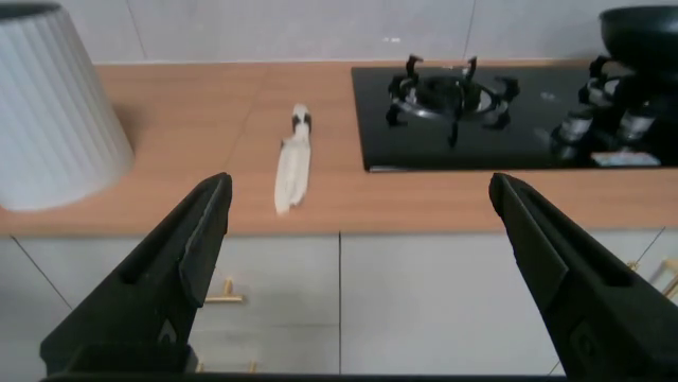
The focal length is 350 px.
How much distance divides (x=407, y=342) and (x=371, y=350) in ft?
0.233

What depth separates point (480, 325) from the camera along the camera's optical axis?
0.574 m

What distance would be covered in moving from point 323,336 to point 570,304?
59.6cm

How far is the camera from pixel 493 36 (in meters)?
0.828

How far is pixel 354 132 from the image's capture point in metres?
0.506

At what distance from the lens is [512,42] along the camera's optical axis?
0.838 m

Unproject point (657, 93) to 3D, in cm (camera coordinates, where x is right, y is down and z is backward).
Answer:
(53.4, -15.9, -56.7)

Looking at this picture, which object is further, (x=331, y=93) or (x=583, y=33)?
(x=583, y=33)

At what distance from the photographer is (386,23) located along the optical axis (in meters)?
0.804

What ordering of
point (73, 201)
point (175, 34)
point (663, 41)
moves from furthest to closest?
1. point (175, 34)
2. point (663, 41)
3. point (73, 201)

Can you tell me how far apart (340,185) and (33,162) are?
1.118ft

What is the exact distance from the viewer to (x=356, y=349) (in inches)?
25.09

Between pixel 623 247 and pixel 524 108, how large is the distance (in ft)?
0.838

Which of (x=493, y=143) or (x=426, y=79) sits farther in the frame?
(x=426, y=79)

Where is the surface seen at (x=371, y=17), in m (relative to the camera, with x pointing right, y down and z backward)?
(0.081, -0.398, -0.795)

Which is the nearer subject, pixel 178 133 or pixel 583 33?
pixel 178 133

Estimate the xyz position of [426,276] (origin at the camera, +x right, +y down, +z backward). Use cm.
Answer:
(12.8, 12.2, -48.8)

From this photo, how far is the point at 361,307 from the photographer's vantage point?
0.541m

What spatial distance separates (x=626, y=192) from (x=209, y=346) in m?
0.695

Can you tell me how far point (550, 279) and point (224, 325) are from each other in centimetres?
59.3

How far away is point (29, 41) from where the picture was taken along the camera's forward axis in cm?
33.2

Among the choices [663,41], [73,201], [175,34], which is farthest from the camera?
[175,34]

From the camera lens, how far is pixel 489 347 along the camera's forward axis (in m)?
0.633
